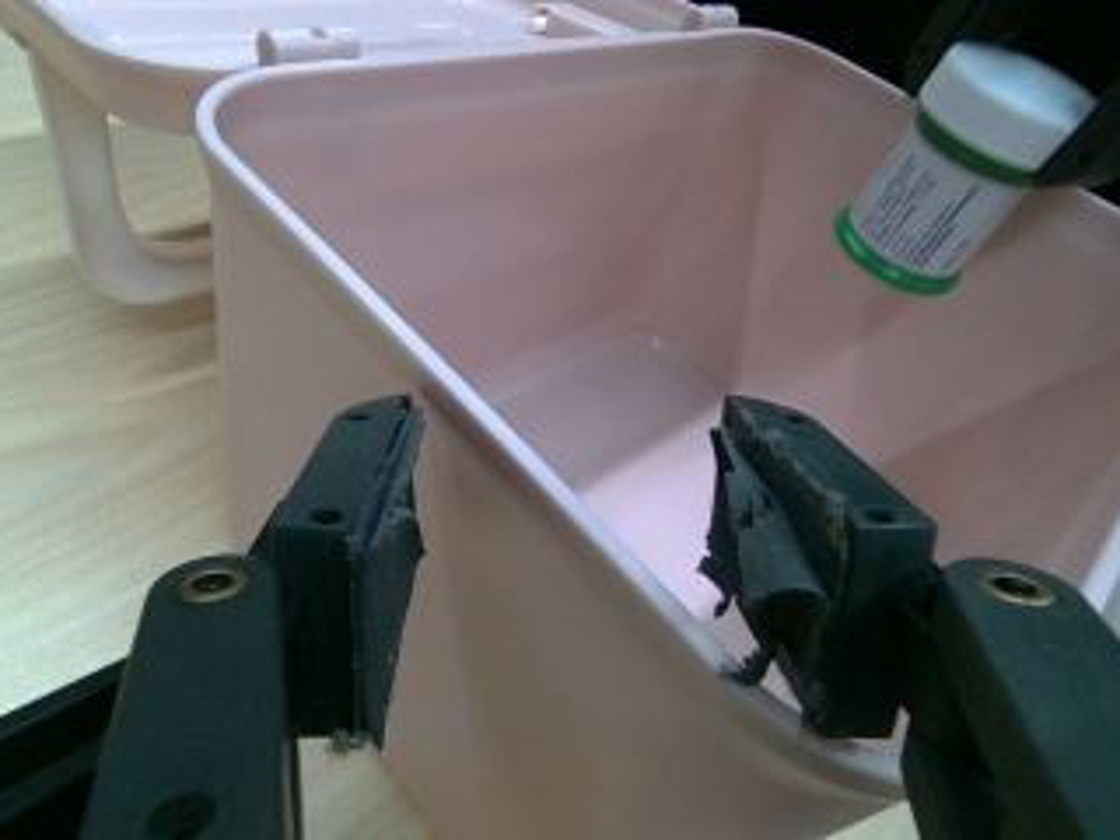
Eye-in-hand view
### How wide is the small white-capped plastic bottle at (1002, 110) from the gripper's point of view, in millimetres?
32 mm

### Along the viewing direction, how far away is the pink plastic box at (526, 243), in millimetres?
247 mm

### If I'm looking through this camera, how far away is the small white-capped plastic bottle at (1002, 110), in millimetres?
175 mm

